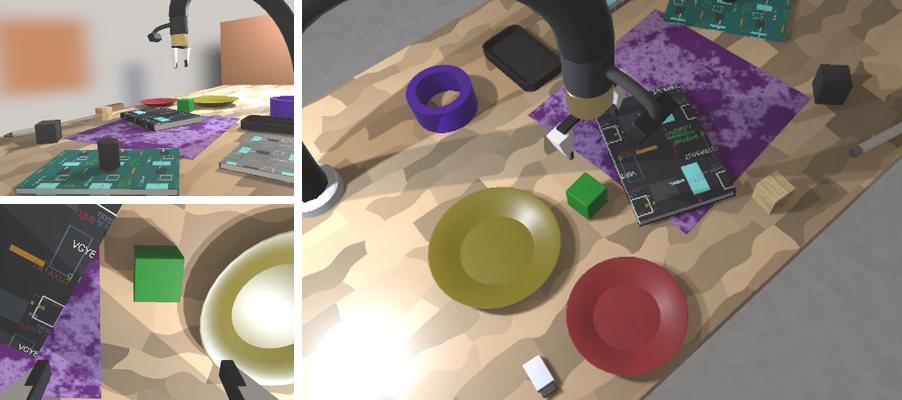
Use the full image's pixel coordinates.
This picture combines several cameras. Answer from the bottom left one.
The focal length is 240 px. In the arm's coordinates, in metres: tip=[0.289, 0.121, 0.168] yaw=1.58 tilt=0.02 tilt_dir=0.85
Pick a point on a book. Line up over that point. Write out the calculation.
Book: pixel (36, 238)
Where the gripper would land: (133, 265)
Gap right in the image ≈ -0.090 m
Gap up in the image ≈ 0.033 m
Image right, in the arm's axes = (cos(yaw), sin(yaw)) = (cos(1.58), sin(1.58)) = (-0.009, 1.000)
Image up, in the arm's axes = (-sin(yaw), cos(yaw)) = (-1.000, -0.009)
Move = gap right · image right + gap up · image up = -0.090 · (-0.009, 1.000) + 0.033 · (-1.000, -0.009) = (-0.032, -0.090) m
Goal = tip + move = (0.289, 0.121) + (-0.032, -0.090) = (0.257, 0.031) m
Length of the move = √((-0.032)² + (-0.090)²) = 0.096 m
Lined up to begin with (within 0.02 m)? 0.096 ≥ 0.02, so no
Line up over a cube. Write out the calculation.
Cube: pixel (157, 273)
Where the gripper would land: (133, 265)
Gap right in the image ≈ 0.021 m
Gap up in the image ≈ 0.007 m (as if seen from straight overhead; perspective puts the point's pixel below the landing spot)
Image right, in the arm's axes = (cos(yaw), sin(yaw)) = (cos(1.58), sin(1.58)) = (-0.009, 1.000)
Image up, in the arm's axes = (-sin(yaw), cos(yaw)) = (-1.000, -0.009)
Move = gap right · image right + gap up · image up = 0.021 · (-0.009, 1.000) + 0.007 · (-1.000, -0.009) = (-0.007, 0.021) m
Goal = tip + move = (0.289, 0.121) + (-0.007, 0.021) = (0.282, 0.142) m
Length of the move = √((-0.007)² + 0.021²) = 0.022 m
Lined up to begin with (within 0.02 m)? 0.022 ≥ 0.02, so no
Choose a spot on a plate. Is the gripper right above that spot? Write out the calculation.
Plate: pixel (254, 313)
Where the gripper would land: (133, 265)
Gap right in the image ≈ 0.136 m
Gap up in the image ≈ -0.056 m
Image right, in the arm's axes = (cos(yaw), sin(yaw)) = (cos(1.58), sin(1.58)) = (-0.009, 1.000)
Image up, in the arm's axes = (-sin(yaw), cos(yaw)) = (-1.000, -0.009)
Move = gap right · image right + gap up · image up = 0.136 · (-0.009, 1.000) + (-0.056) · (-1.000, -0.009) = (0.055, 0.137) m
Goal = tip + move = (0.289, 0.121) + (0.055, 0.137) = (0.344, 0.258) m
Length of the move = √(0.055² + 0.137²) = 0.148 m
Lined up (within 0.02 m)? 0.148 ≥ 0.02, so no
